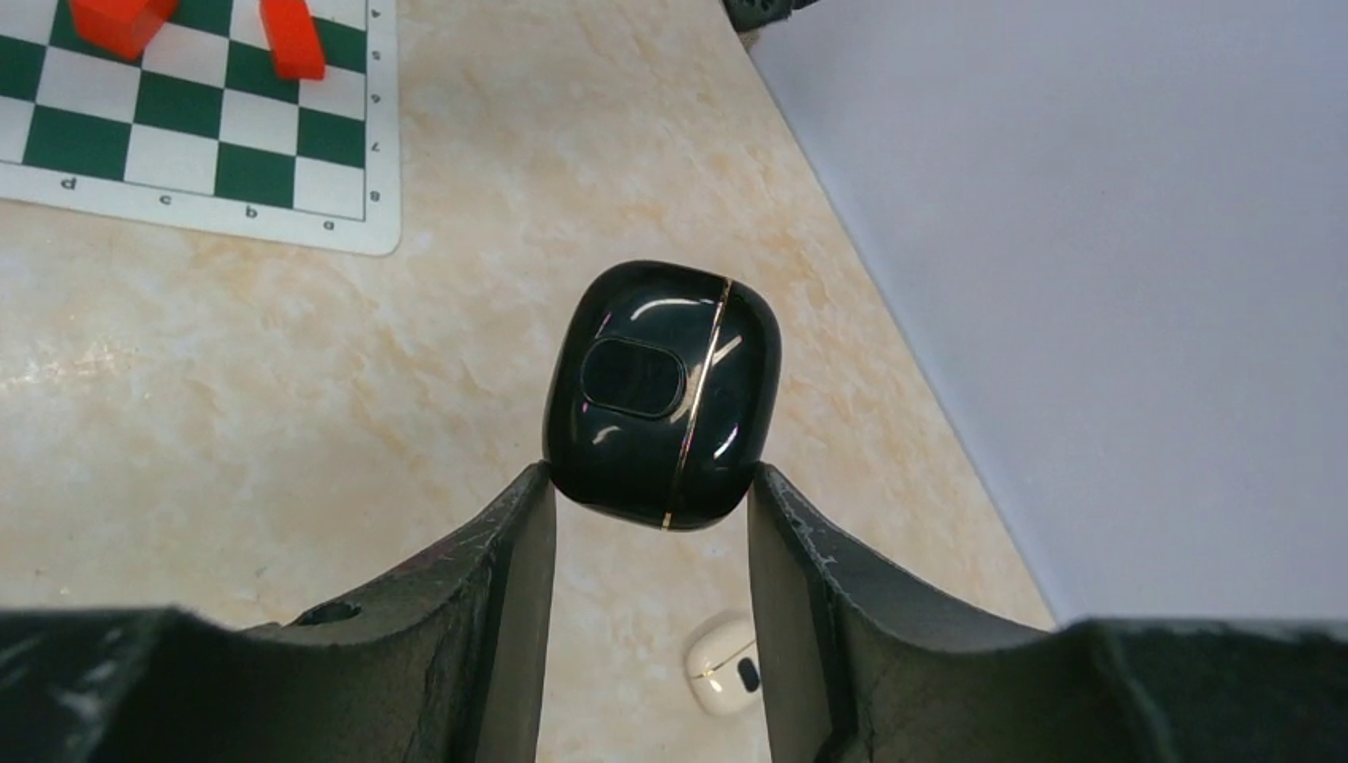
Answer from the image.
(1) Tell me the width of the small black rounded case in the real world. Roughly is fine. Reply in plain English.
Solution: The real width of the small black rounded case is roughly 4cm.
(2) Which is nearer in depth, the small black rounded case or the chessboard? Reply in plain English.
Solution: Looking at the small black rounded case and the chessboard, what sits nearer the lens is the small black rounded case.
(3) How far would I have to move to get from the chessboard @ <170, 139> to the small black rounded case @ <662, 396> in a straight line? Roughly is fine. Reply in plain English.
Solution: The real-world distance between the chessboard @ <170, 139> and the small black rounded case @ <662, 396> is approximately 37cm.
